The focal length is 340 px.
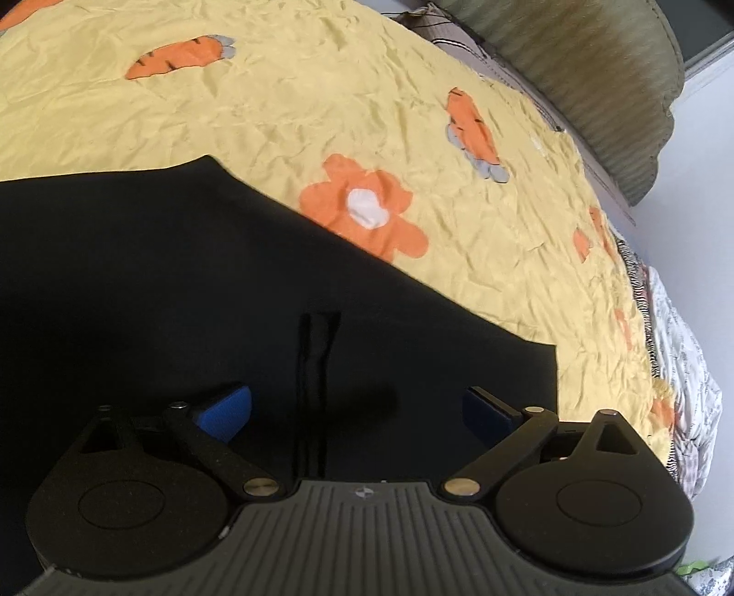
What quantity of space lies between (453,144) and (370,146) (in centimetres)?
12.9

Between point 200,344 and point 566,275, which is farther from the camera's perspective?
point 566,275

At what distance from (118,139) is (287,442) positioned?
19.1cm

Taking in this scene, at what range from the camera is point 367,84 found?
0.949 ft

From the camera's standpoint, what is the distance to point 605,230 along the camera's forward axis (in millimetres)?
696

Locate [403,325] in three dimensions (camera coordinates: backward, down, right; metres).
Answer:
(-0.197, 0.010, 0.023)

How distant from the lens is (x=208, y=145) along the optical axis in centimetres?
17.3

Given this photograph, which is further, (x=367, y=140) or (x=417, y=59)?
(x=417, y=59)

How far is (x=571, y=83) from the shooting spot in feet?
3.345

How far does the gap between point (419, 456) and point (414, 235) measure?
5.81 inches

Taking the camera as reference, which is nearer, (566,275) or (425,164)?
(425,164)

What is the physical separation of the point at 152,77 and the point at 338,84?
16.6cm

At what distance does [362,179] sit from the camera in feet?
0.757

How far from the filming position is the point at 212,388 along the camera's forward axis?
5.25 inches

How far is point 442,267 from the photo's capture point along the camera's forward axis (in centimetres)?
24.5

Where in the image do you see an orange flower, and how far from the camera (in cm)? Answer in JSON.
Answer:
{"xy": [367, 211], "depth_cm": 22.2}

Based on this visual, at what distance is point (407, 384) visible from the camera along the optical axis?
0.186 m

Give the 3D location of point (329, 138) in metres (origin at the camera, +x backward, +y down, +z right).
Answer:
(-0.230, -0.126, -0.025)
